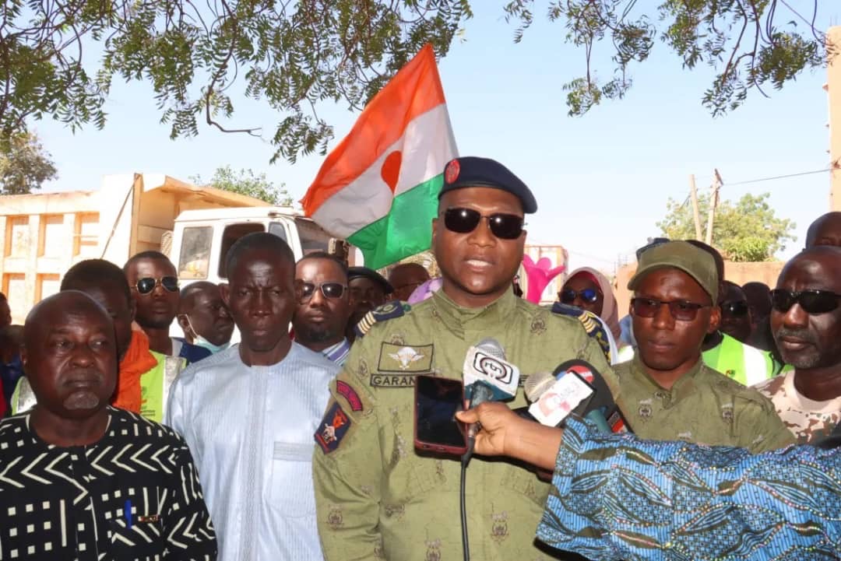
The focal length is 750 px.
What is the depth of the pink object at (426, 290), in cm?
495.7
